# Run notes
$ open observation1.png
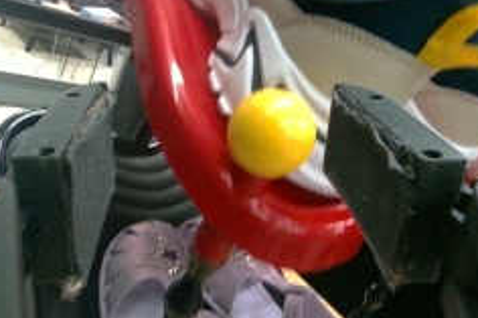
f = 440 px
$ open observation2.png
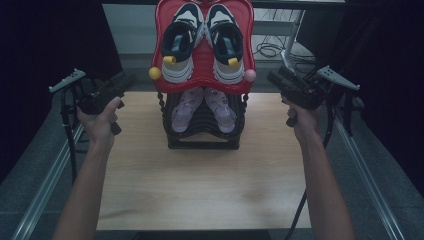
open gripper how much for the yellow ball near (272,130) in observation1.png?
roughly 0.033 m
